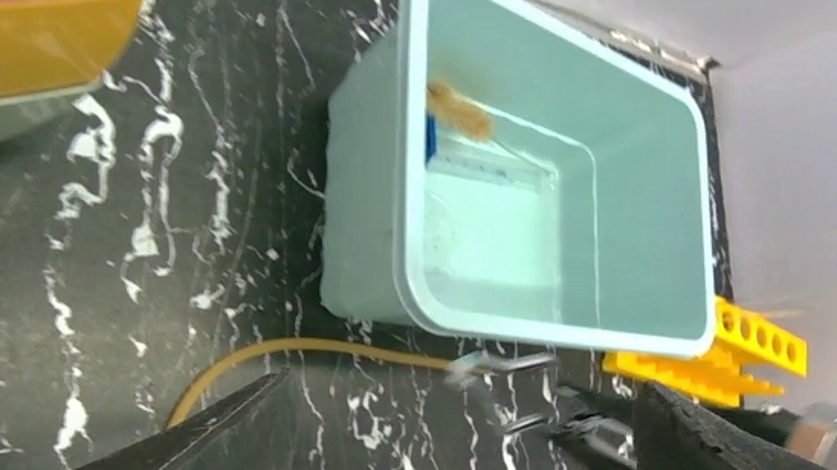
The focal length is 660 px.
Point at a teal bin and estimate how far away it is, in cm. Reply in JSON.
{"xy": [524, 238], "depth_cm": 59.0}
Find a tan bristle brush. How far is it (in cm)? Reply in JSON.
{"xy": [452, 109], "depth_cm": 49.8}
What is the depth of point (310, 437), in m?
0.444
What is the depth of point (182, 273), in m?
0.403
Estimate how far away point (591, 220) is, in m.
0.604
